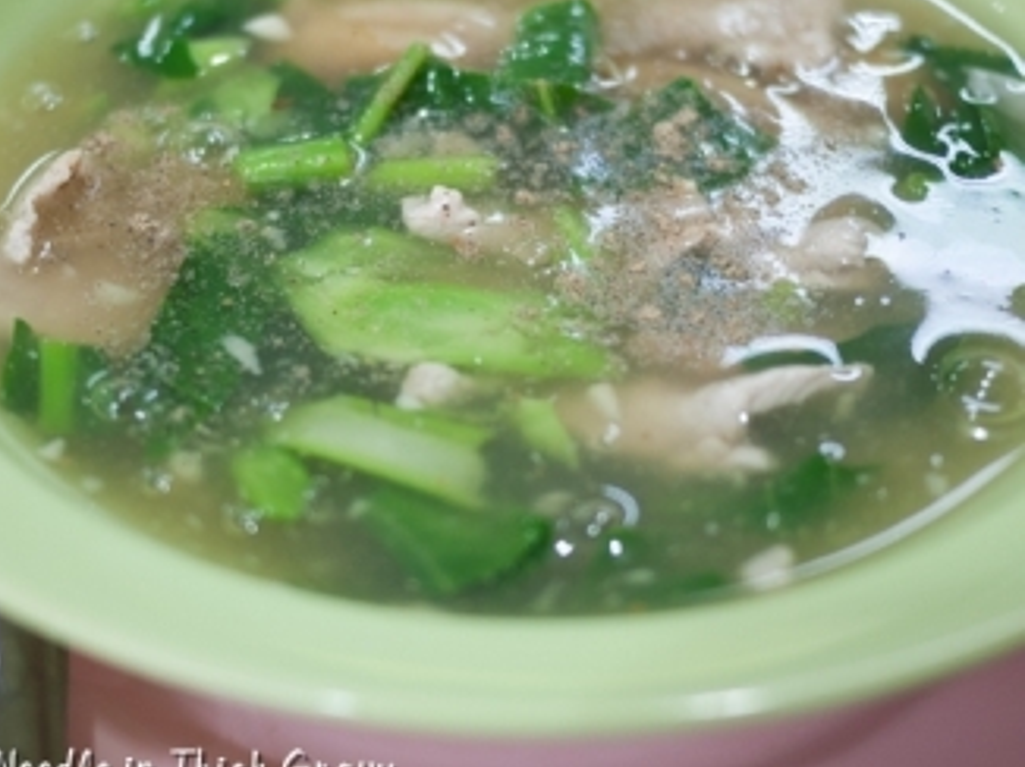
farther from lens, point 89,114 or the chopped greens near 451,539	point 89,114
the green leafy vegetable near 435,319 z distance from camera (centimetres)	35.5
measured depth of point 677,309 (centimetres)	35.7
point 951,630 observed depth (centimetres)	27.7
